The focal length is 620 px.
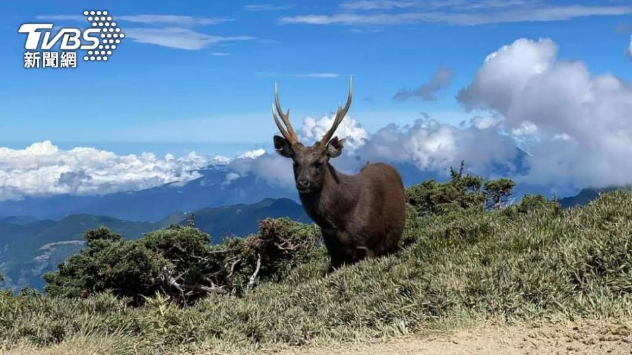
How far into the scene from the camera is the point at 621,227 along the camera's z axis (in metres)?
7.12

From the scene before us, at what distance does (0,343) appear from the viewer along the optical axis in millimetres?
6684

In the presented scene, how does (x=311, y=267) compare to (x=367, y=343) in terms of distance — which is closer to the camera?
(x=367, y=343)

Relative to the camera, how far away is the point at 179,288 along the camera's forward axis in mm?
15750

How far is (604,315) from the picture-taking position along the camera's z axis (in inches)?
228

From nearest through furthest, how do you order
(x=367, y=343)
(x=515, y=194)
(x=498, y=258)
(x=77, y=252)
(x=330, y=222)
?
1. (x=367, y=343)
2. (x=498, y=258)
3. (x=330, y=222)
4. (x=77, y=252)
5. (x=515, y=194)

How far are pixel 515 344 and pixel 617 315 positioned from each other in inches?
39.3

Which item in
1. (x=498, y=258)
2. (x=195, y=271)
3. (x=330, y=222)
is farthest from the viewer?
(x=195, y=271)

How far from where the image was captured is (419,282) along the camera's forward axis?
711 cm

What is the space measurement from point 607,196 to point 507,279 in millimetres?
4029

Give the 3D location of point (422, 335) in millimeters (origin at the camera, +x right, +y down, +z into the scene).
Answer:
(1061, 1580, 6223)

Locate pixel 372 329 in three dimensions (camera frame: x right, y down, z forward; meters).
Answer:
(0.60, 1.59, 6.52)

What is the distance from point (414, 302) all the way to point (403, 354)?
37.9 inches

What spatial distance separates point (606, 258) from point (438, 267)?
1.89 metres

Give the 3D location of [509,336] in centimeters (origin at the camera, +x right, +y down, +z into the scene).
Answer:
(180, 148, 580)

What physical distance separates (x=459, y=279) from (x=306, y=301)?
1.93 m

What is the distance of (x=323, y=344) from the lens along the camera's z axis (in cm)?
639

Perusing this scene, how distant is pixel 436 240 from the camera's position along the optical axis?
9.41m

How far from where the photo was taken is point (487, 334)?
233 inches

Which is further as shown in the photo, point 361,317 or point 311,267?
point 311,267

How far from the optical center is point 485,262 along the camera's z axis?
7508mm

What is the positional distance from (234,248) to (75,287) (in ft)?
15.6

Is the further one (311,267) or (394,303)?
(311,267)
